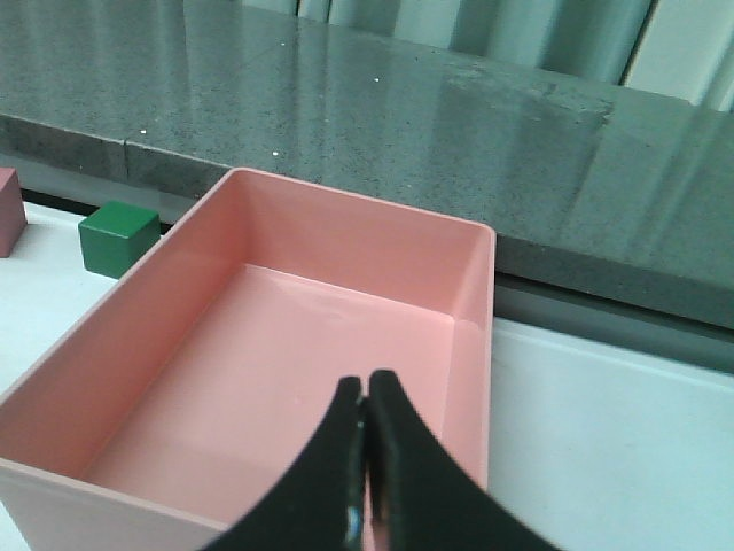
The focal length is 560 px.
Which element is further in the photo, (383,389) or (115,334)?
(115,334)

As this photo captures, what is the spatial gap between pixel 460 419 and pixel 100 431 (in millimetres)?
233

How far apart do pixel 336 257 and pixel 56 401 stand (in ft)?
0.903

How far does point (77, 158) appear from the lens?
545mm

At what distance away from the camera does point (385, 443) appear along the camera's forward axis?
0.086 metres

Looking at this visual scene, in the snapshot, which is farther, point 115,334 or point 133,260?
point 133,260

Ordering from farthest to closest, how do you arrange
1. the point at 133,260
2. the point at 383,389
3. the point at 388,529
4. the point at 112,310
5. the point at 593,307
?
the point at 593,307 → the point at 133,260 → the point at 112,310 → the point at 383,389 → the point at 388,529

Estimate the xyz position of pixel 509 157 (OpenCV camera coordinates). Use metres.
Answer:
(0.171, -0.122, 0.663)

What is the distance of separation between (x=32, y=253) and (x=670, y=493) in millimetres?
573

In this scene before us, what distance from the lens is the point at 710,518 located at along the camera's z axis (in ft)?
1.342

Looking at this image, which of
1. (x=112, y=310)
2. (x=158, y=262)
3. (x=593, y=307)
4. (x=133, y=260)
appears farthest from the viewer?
(x=593, y=307)

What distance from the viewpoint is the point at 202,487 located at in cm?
35.7

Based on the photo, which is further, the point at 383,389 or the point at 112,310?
the point at 112,310

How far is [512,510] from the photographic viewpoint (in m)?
0.389

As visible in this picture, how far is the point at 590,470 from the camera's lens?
427mm

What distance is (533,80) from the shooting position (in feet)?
3.177

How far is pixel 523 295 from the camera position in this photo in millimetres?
549

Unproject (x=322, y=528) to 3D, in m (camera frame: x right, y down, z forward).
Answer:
(-0.005, 0.030, 0.064)

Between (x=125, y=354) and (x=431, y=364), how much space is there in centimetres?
24.4

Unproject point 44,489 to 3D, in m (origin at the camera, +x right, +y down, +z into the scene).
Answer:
(-0.143, 0.101, 0.254)

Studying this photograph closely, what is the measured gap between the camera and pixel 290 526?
6.5cm

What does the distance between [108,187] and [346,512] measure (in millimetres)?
565

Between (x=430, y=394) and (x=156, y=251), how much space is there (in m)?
0.236
